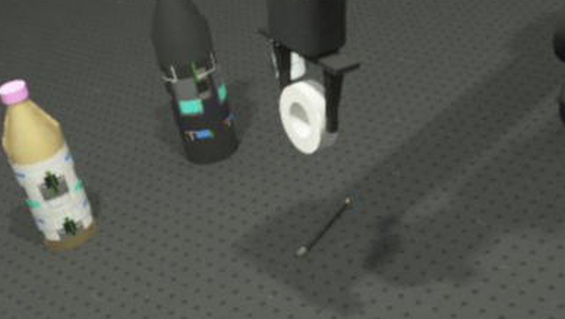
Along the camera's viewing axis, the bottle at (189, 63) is 1069 millimetres out.
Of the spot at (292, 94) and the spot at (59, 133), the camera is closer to the spot at (292, 94).
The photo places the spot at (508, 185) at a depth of 973 millimetres.
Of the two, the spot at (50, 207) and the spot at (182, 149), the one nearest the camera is the spot at (50, 207).
